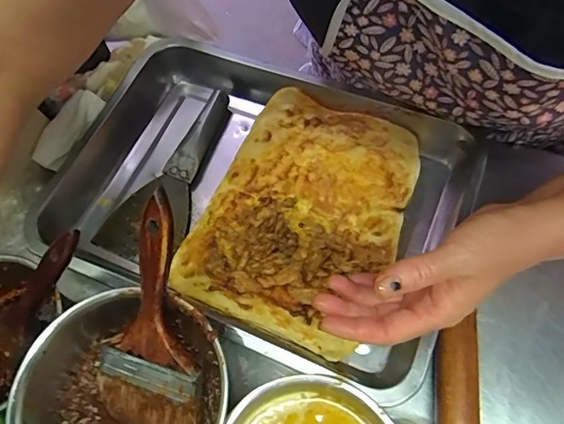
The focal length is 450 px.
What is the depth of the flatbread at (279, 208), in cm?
45.7
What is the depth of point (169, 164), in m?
0.478
